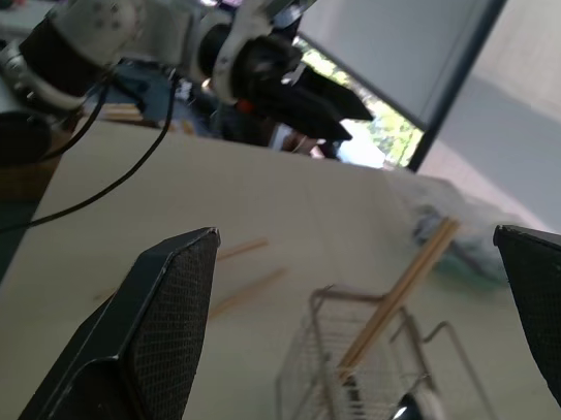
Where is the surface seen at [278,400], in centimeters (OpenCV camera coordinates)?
(-0.2, 18.0, 38.1)

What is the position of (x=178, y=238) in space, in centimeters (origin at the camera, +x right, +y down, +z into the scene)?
(-2.2, 0.6, 9.0)

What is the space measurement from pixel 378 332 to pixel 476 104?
0.842 metres

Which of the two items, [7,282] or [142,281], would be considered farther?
[7,282]

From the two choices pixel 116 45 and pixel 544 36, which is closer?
pixel 116 45

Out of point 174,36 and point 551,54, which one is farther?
point 551,54

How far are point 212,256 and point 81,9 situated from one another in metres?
0.289

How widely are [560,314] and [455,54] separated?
112.1cm

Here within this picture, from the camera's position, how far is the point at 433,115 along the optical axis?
42.56 inches

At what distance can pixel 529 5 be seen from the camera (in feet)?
2.932

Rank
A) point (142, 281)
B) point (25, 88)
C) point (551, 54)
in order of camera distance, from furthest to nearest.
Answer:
point (551, 54) → point (25, 88) → point (142, 281)

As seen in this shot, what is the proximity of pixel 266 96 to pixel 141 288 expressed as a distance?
0.913ft

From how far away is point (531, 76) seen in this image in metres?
0.884

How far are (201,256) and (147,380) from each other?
0.107 feet

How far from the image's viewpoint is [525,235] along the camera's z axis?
89 millimetres

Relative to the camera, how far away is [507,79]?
92.3cm

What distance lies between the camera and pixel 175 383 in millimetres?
73

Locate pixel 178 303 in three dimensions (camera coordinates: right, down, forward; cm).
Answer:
(-1.9, 1.7, 7.6)

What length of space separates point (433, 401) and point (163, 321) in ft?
0.837

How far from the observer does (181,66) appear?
35.3cm

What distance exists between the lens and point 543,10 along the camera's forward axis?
87.1 centimetres

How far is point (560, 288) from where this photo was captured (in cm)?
7.5

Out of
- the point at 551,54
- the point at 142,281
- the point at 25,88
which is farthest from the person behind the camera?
the point at 551,54
